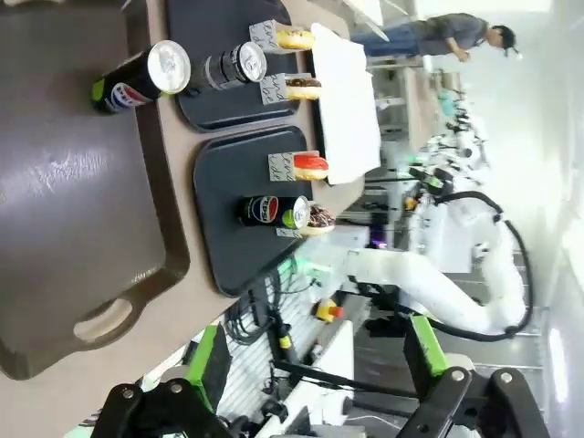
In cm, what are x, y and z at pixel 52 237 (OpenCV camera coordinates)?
(-25.2, 1.5, 28.5)

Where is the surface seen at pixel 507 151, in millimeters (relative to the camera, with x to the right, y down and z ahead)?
(2750, -911, 3514)

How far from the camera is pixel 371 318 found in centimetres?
359.6

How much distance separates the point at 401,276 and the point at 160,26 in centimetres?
86.4

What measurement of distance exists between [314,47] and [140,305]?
0.642 meters

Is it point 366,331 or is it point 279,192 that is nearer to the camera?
point 279,192

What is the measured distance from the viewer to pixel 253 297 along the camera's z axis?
0.841 metres

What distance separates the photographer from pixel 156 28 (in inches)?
14.47

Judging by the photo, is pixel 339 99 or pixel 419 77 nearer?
pixel 339 99

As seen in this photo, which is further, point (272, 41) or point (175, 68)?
point (272, 41)

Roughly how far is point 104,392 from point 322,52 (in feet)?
2.634

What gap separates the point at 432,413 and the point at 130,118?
411mm

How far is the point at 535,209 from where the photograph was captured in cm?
352.2

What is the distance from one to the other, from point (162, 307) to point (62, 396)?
0.190 metres

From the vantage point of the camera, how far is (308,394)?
1067 mm

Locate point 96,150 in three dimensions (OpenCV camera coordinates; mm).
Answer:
(-220, -83, 323)

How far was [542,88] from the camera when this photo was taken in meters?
2.899

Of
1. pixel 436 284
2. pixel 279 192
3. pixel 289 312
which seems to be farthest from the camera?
pixel 289 312

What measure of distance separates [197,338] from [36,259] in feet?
1.512

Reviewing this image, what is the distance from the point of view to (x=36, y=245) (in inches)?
10.54

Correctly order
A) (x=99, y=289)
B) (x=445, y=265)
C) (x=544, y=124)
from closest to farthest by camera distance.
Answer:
1. (x=99, y=289)
2. (x=445, y=265)
3. (x=544, y=124)

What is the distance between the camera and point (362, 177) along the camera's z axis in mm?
1096

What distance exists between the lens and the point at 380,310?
394.3cm
